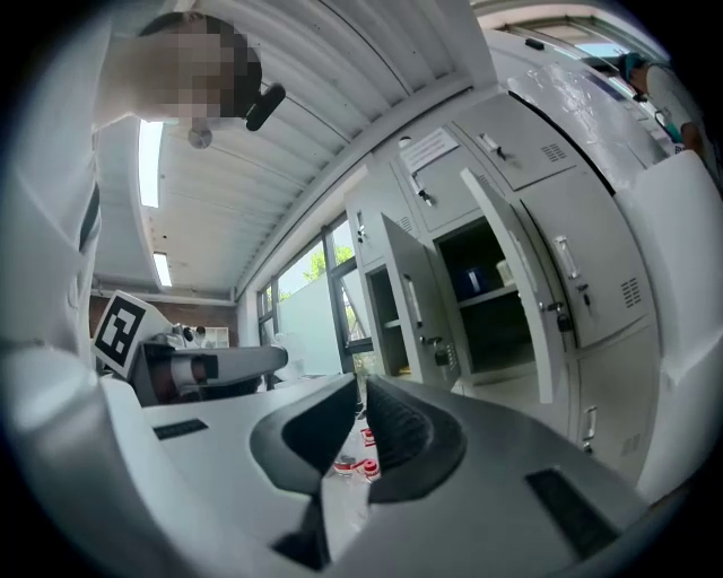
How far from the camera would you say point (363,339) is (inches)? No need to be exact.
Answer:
65 inches
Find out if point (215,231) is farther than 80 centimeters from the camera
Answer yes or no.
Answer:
yes
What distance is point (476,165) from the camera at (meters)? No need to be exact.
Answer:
0.42 meters
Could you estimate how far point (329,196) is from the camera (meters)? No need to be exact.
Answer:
1.71 meters
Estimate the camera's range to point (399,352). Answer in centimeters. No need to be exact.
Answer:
66 centimeters
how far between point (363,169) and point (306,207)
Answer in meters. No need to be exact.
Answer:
0.83 meters
